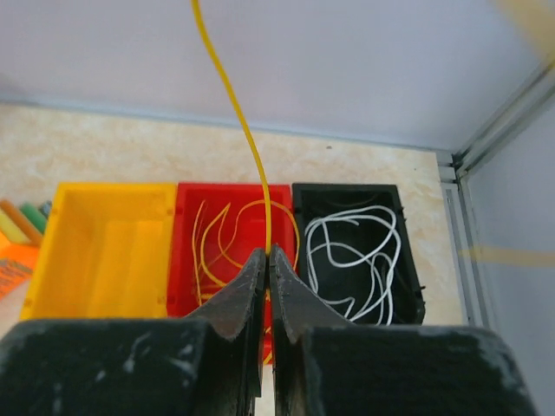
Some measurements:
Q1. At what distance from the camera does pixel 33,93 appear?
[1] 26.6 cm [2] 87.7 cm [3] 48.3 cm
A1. 3

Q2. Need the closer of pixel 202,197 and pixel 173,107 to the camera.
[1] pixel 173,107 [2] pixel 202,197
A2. 2

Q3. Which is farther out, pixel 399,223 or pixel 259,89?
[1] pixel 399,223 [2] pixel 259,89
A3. 2

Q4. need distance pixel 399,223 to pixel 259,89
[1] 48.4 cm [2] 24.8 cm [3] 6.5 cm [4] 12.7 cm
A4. 2

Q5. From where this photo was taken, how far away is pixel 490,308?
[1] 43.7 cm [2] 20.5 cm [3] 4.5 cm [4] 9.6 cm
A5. 1

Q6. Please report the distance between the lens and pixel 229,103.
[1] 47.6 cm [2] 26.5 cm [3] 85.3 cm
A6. 1

